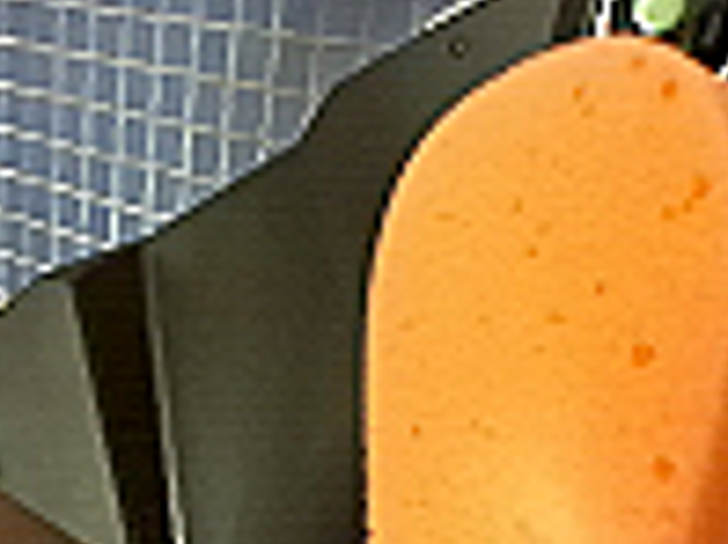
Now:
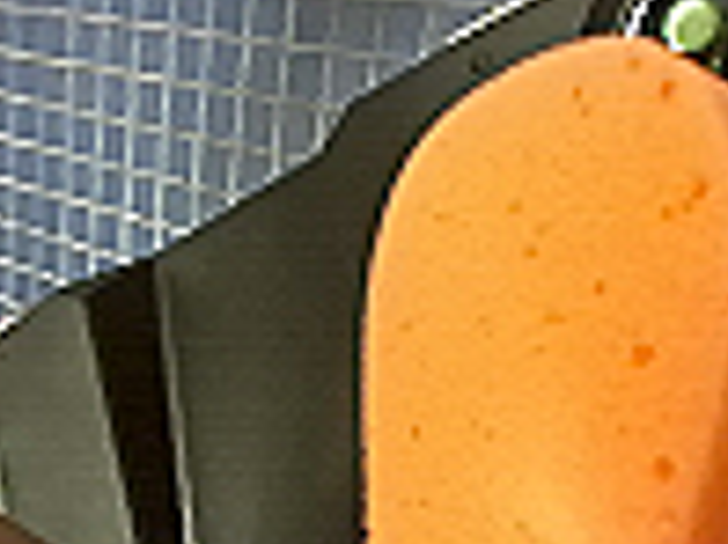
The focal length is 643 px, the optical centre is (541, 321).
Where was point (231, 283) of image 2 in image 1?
[215, 267]
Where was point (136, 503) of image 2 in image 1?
[121, 477]
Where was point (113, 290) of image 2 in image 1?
[99, 275]
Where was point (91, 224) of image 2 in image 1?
[73, 209]
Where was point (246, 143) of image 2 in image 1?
[228, 129]
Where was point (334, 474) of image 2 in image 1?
[318, 455]
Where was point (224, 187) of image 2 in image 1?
[209, 173]
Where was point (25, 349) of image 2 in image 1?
[11, 334]
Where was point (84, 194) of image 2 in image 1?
[66, 180]
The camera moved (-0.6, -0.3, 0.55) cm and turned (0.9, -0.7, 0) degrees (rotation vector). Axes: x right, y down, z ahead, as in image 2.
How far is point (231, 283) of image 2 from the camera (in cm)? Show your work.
Same point in image 1: (215, 267)
Lens distortion: small
With the camera's turn undone = (215, 267) rotated by (-0.9, 0.7, 0) degrees = (225, 277)
Disparity in x = 225 - 231 = -6 px, too small to triangulate
Estimated depth ≈ 38.0 cm
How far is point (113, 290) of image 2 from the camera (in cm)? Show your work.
Same point in image 1: (99, 275)
Lens distortion: small
With the camera's turn undone = (99, 275) rotated by (-0.9, 0.7, 0) degrees = (111, 285)
Disparity in y = 285 - 290 = -5 px, too small to triangulate
Estimated depth ≈ 39.0 cm
